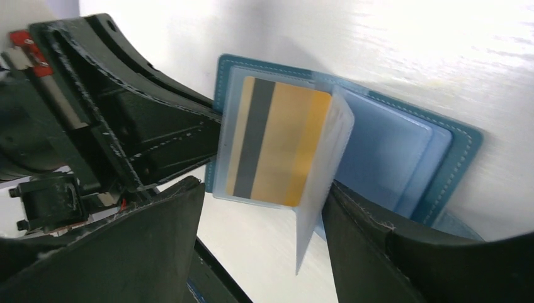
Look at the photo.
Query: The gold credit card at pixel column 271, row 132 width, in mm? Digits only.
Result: 46
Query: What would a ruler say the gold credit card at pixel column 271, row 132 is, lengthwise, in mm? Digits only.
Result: 69
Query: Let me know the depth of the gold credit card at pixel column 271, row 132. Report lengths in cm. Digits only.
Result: 14.9
